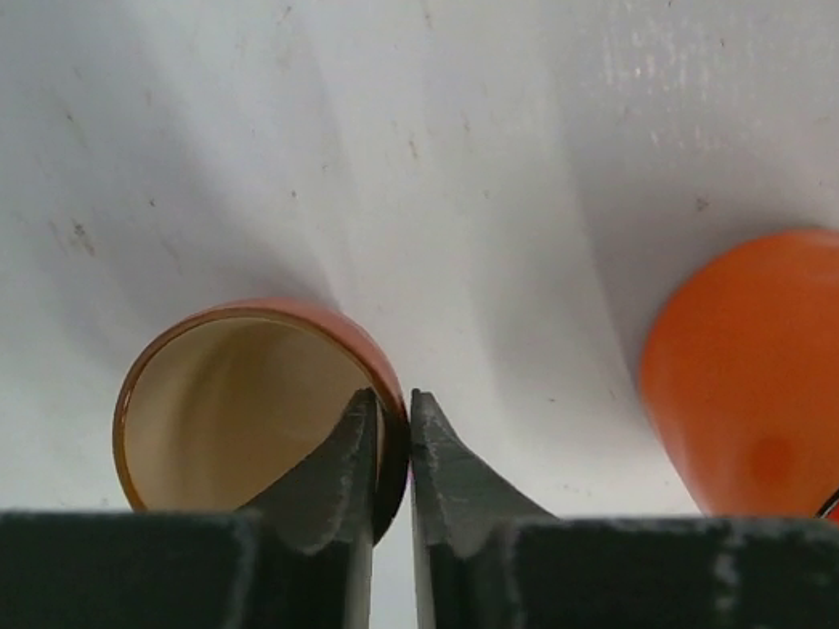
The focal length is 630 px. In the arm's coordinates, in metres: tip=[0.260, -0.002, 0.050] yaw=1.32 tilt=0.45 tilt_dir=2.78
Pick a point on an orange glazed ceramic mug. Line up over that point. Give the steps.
Orange glazed ceramic mug: at (777, 365)
Spot straight below the gripper: (394, 394)
Offset right in the picture ≈ 0.084 m
Offset up in the picture ≈ 0.013 m
Picture right, in the arm's axes = (cos(yaw), sin(yaw)) = (cos(1.32), sin(1.32)) = (0.248, 0.969)
Picture up, in the arm's axes = (-sin(yaw), cos(yaw)) = (-0.969, 0.248)
Move = offset right * picture right + offset up * picture up = 0.084 * (0.248, 0.969) + 0.013 * (-0.969, 0.248) = (0.008, 0.085) m
Target = tip + move = (0.260, -0.002) + (0.008, 0.085) = (0.268, 0.083) m
Length of the move = sqrt(0.008^2 + 0.085^2) = 0.085 m
Lined up before the move (within 0.02 m)? 0.085 >= 0.02, so no
